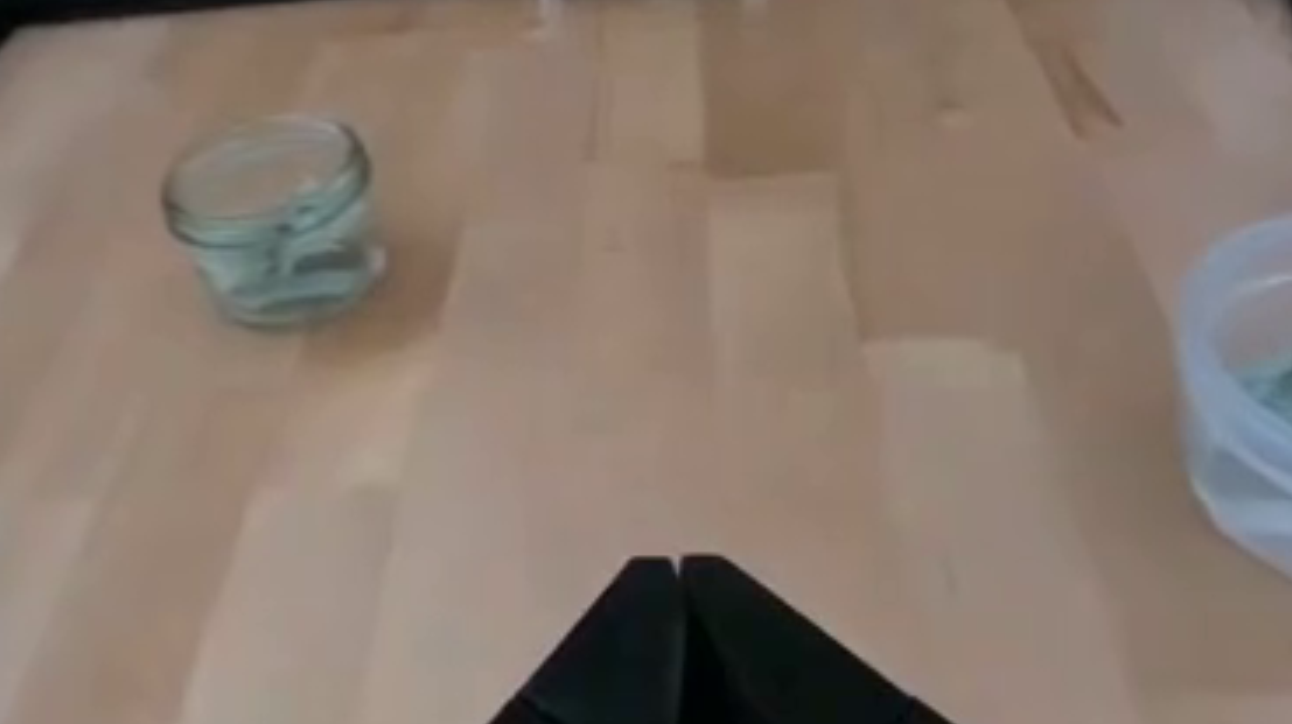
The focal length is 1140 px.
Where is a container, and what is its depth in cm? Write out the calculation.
Pixel: (267, 194)
Endpoints: (250, 123), (301, 323)
Size in pixels = √((301 - 250)² + (323 - 123)²) = 206 px
Real size ≈ 7.7 cm
Distance = focal length · real size / size in pixels = 1140 · 7.7 / 206 = 42.6 cm
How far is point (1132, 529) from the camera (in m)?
0.296
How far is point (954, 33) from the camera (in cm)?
50.1
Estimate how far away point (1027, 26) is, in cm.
49.9
